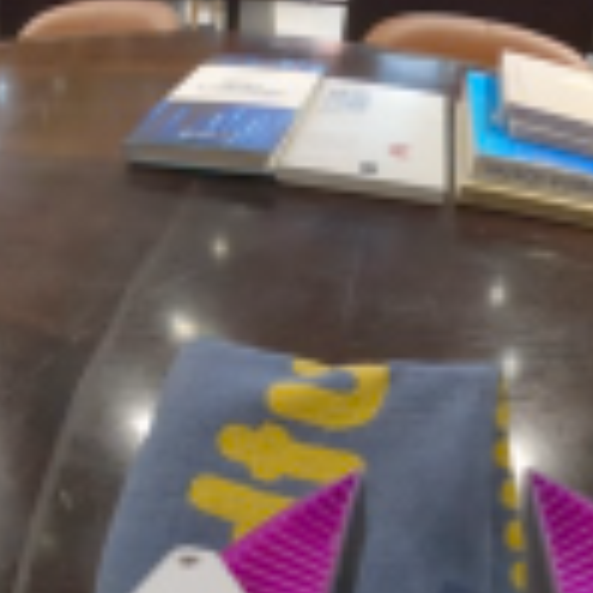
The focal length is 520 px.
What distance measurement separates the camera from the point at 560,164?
40.3 cm

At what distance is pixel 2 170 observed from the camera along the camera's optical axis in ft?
1.58

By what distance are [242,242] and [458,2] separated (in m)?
1.28

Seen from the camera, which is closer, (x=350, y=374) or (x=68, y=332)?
(x=350, y=374)

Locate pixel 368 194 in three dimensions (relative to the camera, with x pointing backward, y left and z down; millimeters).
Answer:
(-443, -60, -87)

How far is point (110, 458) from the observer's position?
27.3 cm

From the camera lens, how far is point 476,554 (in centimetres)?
19.3

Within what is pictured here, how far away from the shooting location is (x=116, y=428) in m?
0.29

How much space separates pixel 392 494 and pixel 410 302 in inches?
6.61

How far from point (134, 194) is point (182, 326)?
0.16 metres

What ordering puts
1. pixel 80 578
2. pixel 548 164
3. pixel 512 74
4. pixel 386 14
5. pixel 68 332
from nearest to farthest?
pixel 80 578, pixel 68 332, pixel 548 164, pixel 512 74, pixel 386 14

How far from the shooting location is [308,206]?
1.415 ft

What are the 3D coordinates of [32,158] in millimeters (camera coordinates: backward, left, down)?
(-496, 294, -137)

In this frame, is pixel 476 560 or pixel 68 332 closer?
pixel 476 560

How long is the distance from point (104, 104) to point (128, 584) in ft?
1.78

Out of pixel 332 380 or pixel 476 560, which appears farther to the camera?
pixel 332 380

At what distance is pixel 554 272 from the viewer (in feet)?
1.24

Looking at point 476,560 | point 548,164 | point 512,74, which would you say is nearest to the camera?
point 476,560

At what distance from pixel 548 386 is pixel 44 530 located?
31.7cm

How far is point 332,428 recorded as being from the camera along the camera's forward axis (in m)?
0.24

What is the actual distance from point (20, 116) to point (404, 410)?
1.955 ft

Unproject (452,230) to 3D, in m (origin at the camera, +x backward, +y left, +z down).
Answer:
(-0.413, -0.126, -0.054)

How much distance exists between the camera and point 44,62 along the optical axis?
2.312 feet
